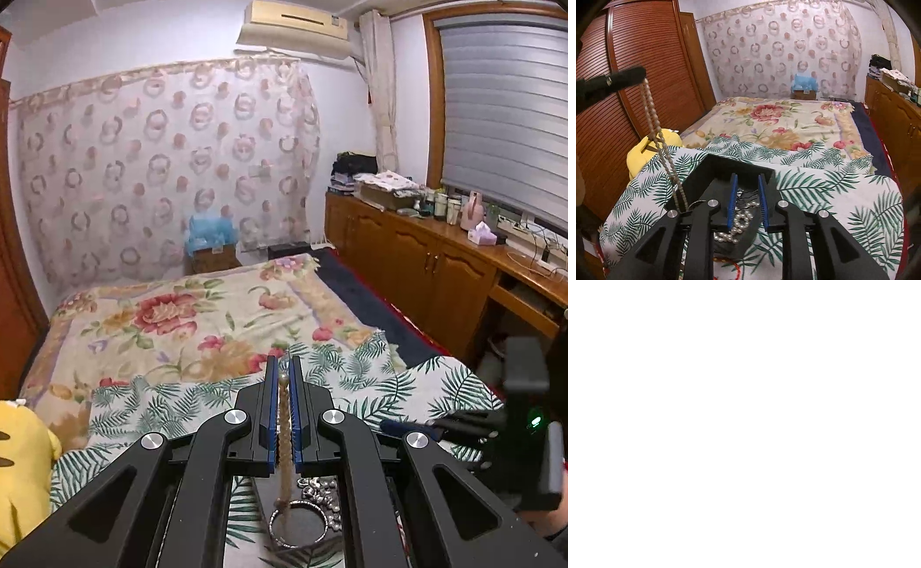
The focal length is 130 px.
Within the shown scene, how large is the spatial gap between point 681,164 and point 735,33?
6.589 ft

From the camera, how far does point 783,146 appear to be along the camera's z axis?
69.5 cm

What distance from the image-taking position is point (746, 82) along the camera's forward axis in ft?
6.30

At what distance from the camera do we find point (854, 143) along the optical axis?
59.3 cm

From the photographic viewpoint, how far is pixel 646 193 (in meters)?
0.25

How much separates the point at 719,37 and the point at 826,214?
7.504ft

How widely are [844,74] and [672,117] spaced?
208.4 centimetres

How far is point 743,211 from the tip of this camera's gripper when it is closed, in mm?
87

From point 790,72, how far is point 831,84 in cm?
60.8

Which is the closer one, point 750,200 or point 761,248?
point 761,248

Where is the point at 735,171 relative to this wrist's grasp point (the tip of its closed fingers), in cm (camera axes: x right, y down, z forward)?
(-2.0, 0.6, 8.4)

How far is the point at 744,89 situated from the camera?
2.01 m

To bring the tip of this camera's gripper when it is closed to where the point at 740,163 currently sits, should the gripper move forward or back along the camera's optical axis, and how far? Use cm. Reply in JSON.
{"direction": "forward", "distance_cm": 7.0}

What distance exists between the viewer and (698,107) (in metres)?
1.22

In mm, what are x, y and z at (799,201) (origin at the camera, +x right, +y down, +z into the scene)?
(81, 89, 185)

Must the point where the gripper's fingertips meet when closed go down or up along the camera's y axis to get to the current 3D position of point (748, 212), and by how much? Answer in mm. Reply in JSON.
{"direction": "down", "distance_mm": 64}

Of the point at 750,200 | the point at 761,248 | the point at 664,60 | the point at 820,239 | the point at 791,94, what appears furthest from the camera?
the point at 791,94

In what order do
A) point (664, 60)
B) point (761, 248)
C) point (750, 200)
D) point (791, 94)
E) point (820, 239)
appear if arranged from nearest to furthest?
point (820, 239) → point (761, 248) → point (750, 200) → point (664, 60) → point (791, 94)

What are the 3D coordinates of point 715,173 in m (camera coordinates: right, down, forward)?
(-0.063, 0.055, 0.249)

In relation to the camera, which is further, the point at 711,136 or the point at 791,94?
the point at 791,94

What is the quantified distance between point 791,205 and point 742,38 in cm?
209.1

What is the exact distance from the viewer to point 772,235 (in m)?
0.15

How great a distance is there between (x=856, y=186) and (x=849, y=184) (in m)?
0.01

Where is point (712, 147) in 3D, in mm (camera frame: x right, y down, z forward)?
(-221, 10, 798)

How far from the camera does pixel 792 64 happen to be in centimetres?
151.6

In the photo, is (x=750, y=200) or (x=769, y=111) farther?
(x=769, y=111)

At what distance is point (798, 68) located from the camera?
1521 millimetres
